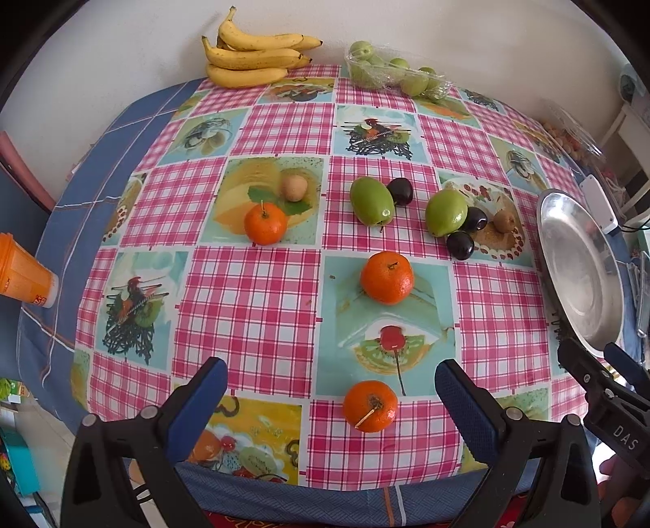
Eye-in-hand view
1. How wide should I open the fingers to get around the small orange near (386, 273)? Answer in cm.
3.8 cm
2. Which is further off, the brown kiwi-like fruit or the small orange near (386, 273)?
The brown kiwi-like fruit
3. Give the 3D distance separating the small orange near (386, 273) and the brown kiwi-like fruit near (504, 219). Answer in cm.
16.0 cm
